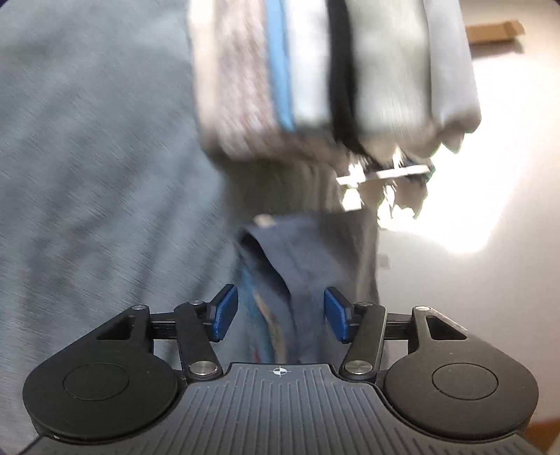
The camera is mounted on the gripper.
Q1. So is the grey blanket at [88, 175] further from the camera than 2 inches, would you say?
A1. yes

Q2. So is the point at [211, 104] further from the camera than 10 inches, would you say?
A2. no

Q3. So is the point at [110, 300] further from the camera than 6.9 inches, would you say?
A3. no

